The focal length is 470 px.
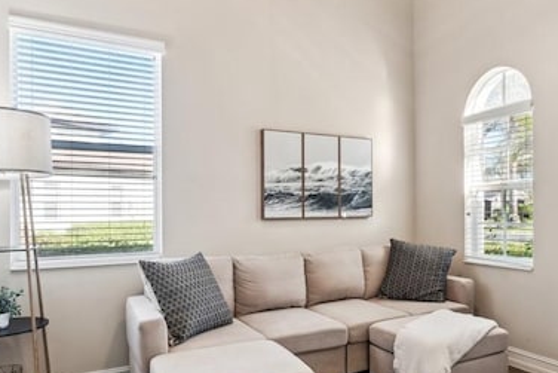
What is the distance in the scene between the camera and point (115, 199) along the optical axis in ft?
10.7

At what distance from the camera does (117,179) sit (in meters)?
3.27

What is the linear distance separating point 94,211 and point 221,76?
1331 mm

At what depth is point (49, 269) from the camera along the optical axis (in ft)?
9.86

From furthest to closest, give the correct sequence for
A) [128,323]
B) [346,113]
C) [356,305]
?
[346,113]
[356,305]
[128,323]

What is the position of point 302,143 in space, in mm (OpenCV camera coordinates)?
(196, -348, 3862)

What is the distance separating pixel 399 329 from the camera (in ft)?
9.28

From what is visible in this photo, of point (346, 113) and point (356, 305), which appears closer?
point (356, 305)

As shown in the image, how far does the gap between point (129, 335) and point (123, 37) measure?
193cm

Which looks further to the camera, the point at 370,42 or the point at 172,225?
the point at 370,42

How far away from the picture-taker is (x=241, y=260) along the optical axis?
11.0 ft

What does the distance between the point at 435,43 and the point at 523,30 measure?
3.02 feet

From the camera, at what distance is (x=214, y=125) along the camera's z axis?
11.6ft

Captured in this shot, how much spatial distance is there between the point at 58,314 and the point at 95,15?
1938 mm

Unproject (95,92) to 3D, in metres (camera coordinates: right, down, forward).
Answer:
(-1.21, -0.62, 3.25)

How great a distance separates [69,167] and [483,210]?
3.14 meters

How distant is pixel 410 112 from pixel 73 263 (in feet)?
10.4

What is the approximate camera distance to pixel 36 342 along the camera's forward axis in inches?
106

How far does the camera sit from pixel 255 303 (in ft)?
10.7

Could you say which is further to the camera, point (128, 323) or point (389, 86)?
point (389, 86)

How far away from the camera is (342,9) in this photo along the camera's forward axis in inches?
164

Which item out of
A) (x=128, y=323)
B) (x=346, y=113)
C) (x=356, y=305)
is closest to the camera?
(x=128, y=323)

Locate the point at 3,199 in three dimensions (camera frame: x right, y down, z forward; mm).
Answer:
(-1639, 86, 2923)
